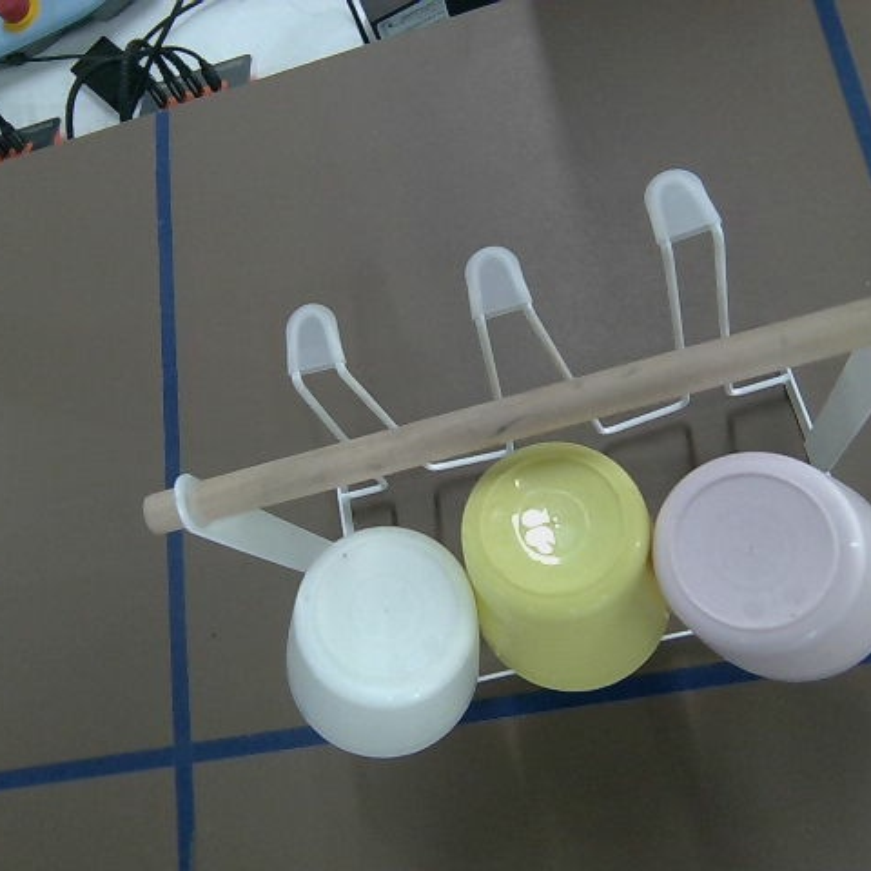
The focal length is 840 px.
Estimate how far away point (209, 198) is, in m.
0.521
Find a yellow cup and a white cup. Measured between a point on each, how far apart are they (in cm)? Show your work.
Yellow cup: at (557, 530), depth ≈ 24.9 cm
White cup: at (775, 561), depth ≈ 23.0 cm
Difference across the image ≈ 5.7 cm
Depth difference = 24.9 - 23.0 = 1.9 cm
Distance = sqrt(difference across the image^2 + depth difference^2) = sqrt(5.7^2 + 1.9^2) = 6.0 cm
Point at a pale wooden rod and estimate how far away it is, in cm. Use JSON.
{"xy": [824, 334], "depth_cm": 23.2}
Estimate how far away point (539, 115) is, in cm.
47.7
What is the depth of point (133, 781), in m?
0.430
